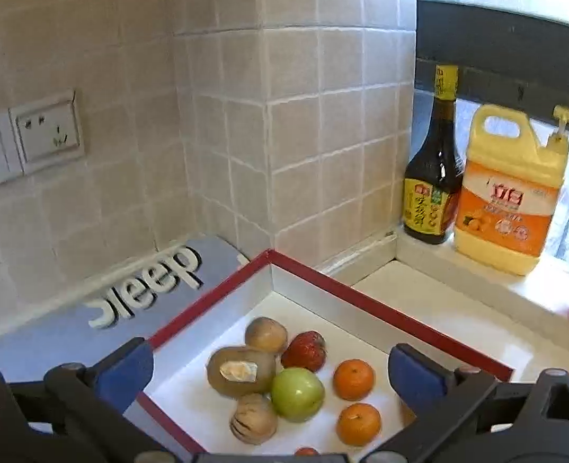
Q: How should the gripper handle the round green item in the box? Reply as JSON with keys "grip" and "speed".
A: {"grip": "gentle, centered around its widest part", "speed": "slow"}
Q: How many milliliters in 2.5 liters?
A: 2500 mL
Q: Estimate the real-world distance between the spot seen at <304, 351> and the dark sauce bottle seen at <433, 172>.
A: about 32.8 centimeters
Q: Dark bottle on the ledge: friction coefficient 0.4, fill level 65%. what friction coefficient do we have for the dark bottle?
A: 0.4
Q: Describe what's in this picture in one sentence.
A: A gripper is over a white box of mixed fruit and vegetables on a counter by a beige tiled wall, with a dark bottle and a yellow jug on a ledge to the right.
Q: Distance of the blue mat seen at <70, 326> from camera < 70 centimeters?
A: yes
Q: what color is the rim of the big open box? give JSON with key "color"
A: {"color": "red"}
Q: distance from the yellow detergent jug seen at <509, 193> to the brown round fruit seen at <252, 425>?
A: about 42.5 centimeters
